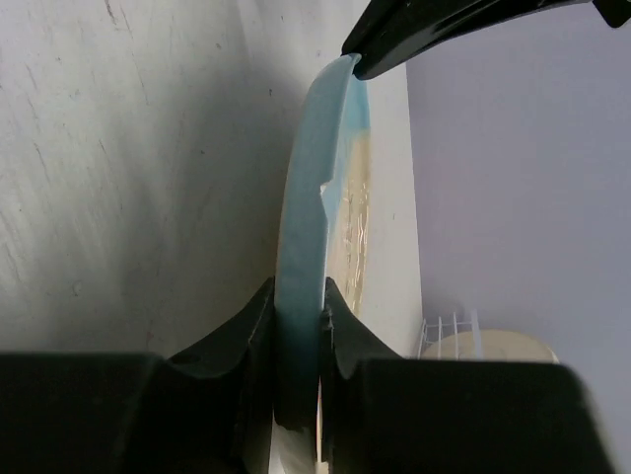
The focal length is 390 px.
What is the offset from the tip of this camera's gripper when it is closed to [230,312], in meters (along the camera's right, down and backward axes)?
(-0.030, 0.013, -0.014)

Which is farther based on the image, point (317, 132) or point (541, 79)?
point (541, 79)

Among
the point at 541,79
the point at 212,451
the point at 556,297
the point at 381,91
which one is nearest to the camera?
the point at 212,451

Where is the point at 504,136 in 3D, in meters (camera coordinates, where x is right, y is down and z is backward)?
(0.292, -0.164, -0.595)

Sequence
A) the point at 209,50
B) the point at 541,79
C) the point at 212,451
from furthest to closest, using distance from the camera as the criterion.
the point at 541,79
the point at 209,50
the point at 212,451

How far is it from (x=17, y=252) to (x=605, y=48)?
2.190ft

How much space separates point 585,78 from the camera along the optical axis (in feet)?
1.728

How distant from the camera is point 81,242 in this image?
0.335 ft

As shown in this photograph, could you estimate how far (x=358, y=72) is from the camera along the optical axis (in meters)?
0.171

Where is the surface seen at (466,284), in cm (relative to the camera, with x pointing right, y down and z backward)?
(28.4, 7.9, -72.6)

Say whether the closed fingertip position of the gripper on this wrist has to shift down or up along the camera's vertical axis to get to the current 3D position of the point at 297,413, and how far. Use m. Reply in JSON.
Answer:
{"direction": "down", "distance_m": 0.030}

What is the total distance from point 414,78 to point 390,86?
16.4 cm

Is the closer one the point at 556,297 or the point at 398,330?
the point at 398,330

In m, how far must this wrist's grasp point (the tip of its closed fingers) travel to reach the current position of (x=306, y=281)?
0.043

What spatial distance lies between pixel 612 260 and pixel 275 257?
2.125ft

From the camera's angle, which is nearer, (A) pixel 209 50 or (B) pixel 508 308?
(A) pixel 209 50

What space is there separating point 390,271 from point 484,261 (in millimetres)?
314

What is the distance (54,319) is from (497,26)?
634mm

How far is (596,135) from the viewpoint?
550 mm

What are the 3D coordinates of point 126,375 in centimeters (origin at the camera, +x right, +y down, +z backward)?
(-1.6, 1.2, -3.3)

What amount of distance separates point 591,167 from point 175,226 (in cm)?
64.2

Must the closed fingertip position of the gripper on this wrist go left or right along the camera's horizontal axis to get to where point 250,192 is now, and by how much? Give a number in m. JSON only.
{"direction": "left", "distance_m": 0.024}

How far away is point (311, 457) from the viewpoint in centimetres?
11.0

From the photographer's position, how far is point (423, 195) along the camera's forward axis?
2.240ft

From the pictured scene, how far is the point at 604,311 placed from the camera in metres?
0.653

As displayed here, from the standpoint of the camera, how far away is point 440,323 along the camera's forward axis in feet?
2.416

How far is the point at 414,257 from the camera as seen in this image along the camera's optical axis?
25.20 inches
